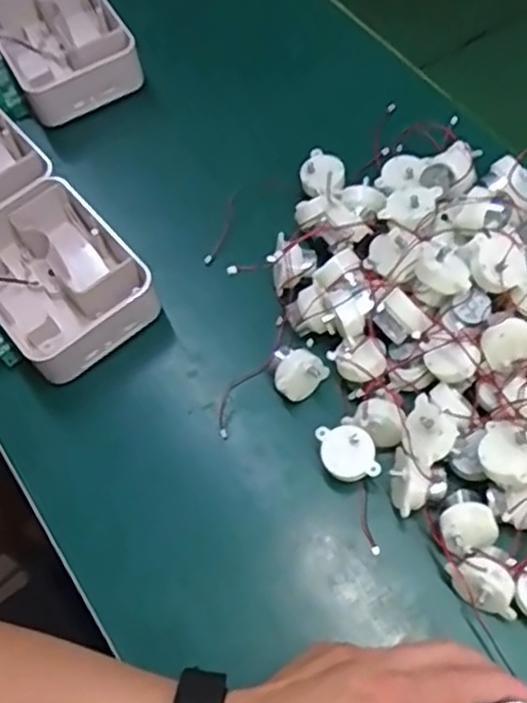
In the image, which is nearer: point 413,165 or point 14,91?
point 413,165

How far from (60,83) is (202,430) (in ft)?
1.01

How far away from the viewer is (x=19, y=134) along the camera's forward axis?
548 mm

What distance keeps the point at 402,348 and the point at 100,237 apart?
233 millimetres

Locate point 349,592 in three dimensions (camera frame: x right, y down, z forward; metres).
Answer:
(0.051, 0.143, 0.409)

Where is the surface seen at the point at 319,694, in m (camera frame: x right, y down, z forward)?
(0.026, 0.162, 0.326)

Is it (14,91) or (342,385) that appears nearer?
(342,385)

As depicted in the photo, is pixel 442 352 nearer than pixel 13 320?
Yes

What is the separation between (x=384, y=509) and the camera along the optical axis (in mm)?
424

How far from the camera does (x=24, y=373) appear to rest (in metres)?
0.50

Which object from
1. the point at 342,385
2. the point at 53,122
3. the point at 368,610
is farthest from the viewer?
the point at 53,122

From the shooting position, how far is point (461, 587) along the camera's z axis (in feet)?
1.27

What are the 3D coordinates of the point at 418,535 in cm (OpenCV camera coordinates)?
(9.4, 11.1, 41.9)

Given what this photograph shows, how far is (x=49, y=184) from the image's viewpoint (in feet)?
1.69

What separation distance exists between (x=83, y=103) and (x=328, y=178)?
0.23 meters

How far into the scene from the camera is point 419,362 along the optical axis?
44.6 cm

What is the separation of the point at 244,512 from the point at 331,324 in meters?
0.14

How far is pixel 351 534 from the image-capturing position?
42.4 cm

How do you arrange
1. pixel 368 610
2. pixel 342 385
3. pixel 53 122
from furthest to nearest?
1. pixel 53 122
2. pixel 342 385
3. pixel 368 610

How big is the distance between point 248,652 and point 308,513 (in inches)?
3.55

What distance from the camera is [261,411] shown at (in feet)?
1.53

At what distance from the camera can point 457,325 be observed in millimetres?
426

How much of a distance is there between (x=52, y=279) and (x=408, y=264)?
0.853 feet
